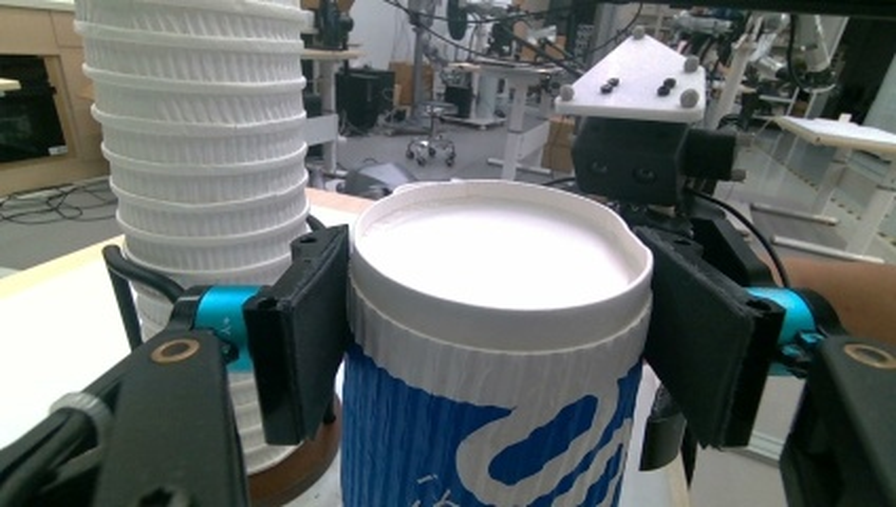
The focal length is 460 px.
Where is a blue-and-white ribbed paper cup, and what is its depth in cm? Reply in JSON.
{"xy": [514, 315], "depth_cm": 7.0}
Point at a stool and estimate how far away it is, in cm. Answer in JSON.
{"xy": [427, 144], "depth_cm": 345.8}
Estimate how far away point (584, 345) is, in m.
0.074
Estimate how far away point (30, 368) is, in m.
0.298
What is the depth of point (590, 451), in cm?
8.1
